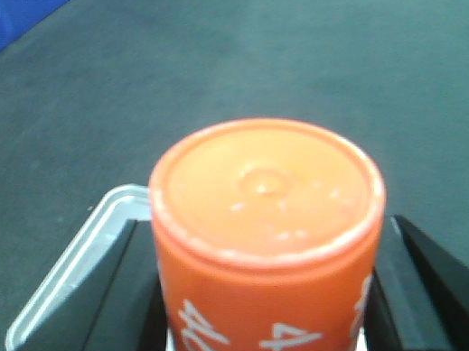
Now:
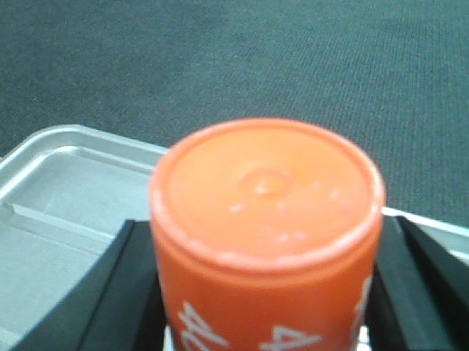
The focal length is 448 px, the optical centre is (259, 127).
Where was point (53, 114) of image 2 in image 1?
[113, 174]
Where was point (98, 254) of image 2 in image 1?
hidden
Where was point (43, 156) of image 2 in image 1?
[116, 203]
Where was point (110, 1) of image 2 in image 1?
[128, 82]
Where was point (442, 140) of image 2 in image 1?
hidden
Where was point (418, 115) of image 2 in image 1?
hidden
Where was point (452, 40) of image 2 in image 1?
[360, 92]
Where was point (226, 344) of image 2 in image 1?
moved
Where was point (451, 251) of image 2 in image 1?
hidden
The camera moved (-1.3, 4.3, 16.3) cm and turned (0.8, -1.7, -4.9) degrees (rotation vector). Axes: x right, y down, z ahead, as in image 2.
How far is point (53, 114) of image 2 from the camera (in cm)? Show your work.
In image 1: (113, 174)
Lens distortion: small
Without the rotation = (113, 174) rotated by (-0.8, 1.7, 4.9) degrees = (124, 168)
Disparity in x = 124 - 53 = 71 px
Pixels from centre = 124 - 259 = -135 px
Depth = (focal length * move right - pixels from centre * move ahead) / disparity = (448 * (-1.3) - (-135) * 16.3) / 71 = (-582.4 - (-2200.5)) / 71 = 1618.1 / 71 = 22.8 cm
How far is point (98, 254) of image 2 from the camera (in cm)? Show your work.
In image 1: hidden, so can't triangulate
Depth by eye: about 16.5 cm
